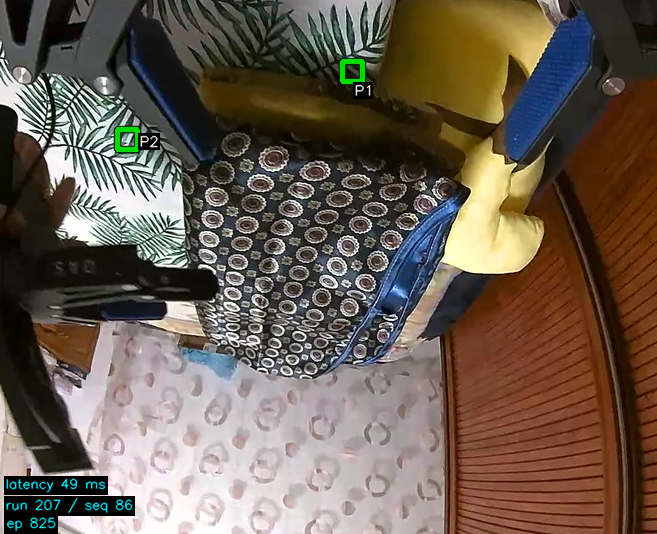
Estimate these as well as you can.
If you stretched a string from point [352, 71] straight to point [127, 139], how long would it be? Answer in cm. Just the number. 20.0
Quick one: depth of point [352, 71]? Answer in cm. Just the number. 19.6
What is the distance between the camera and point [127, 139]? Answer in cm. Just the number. 25.2
